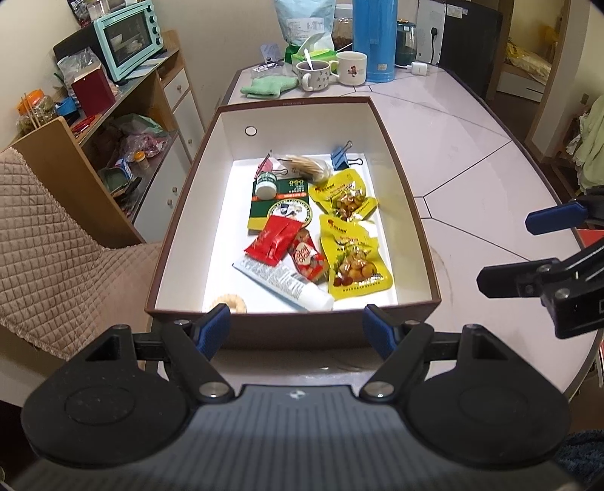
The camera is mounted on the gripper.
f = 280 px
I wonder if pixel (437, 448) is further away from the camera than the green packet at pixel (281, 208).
Nope
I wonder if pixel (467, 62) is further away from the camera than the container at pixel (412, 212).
Yep
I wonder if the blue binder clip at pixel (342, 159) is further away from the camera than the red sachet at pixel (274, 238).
Yep
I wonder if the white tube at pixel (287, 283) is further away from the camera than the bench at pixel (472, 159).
Nope
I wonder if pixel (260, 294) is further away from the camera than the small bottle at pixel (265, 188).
Nope
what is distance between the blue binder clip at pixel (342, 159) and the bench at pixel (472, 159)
0.281m
